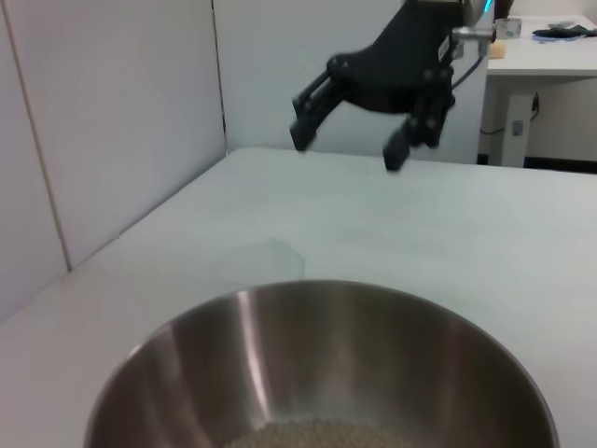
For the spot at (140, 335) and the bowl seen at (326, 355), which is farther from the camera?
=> The spot at (140, 335).
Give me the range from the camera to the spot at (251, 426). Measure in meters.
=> Approximately 0.367 meters.
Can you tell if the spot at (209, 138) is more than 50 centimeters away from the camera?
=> Yes.
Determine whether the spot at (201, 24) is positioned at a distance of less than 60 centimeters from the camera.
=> No.
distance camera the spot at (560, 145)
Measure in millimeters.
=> Approximately 1923 millimeters.
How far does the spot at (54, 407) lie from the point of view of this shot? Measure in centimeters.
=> Approximately 40.8 centimeters.
